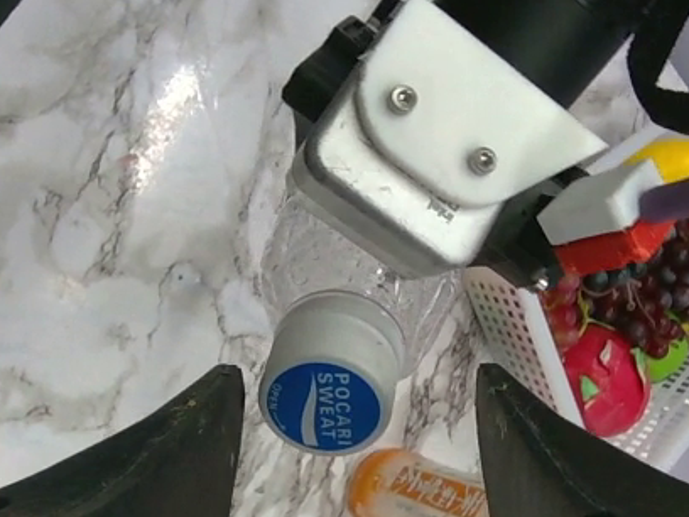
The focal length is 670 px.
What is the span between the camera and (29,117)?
15.11 inches

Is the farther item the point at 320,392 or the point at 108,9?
the point at 108,9

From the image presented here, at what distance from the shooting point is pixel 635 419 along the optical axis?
541 mm

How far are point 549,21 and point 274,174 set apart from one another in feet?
0.99

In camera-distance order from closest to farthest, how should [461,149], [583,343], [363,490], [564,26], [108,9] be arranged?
1. [461,149]
2. [564,26]
3. [108,9]
4. [363,490]
5. [583,343]

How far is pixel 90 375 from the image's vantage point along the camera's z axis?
15.42 inches

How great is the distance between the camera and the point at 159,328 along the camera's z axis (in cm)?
41.6

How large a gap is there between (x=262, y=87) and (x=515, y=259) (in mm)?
358

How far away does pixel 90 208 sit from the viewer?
39.8 cm

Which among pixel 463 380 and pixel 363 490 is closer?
pixel 363 490

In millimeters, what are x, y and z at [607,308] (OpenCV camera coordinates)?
(221, 42, 545)

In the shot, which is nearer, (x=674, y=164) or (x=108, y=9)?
(x=108, y=9)

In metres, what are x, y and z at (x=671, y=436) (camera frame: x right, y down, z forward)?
(0.287, 0.156, 0.556)

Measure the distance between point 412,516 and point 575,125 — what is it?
1.102 feet

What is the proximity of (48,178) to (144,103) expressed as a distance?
0.07 m

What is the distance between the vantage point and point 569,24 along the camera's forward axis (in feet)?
0.60

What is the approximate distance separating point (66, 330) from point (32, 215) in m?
0.07

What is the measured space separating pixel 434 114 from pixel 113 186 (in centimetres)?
31.7

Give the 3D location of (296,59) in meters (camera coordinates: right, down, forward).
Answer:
(-0.033, -0.140, 0.481)

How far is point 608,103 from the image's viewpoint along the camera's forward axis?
2.253 ft

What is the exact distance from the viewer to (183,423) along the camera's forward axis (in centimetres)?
10.8

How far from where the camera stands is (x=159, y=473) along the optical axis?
0.10m

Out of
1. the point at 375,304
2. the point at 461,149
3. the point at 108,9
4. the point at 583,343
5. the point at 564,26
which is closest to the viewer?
the point at 461,149
